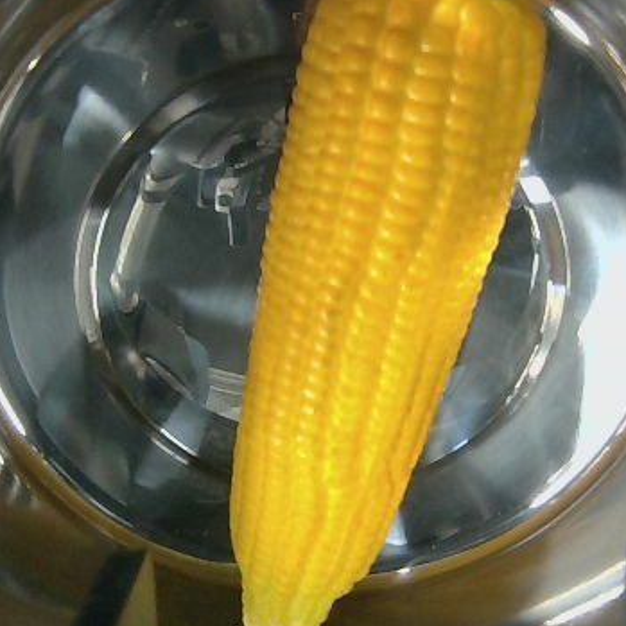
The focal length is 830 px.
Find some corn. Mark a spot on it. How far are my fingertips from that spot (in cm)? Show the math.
Where the fingertips would meet: at (382, 571), depth ≈ 16.0 cm
Corn: at (418, 72), depth ≈ 15.1 cm
Ahead = object depth - fingertip depth = 15.1 - 16.0 = -0.9 cm
Right of the fingertips ≈ 0.6 cm
Down from the fingertips ≈ -9.4 cm
Distance = sqrt(ahead^2 + right^2 + down^2) = sqrt((-0.9)^2 + 0.6^2 + (-9.4)^2) = 9.5 cm
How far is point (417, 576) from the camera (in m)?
0.245
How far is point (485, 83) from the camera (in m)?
0.154
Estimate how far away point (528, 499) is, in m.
0.243
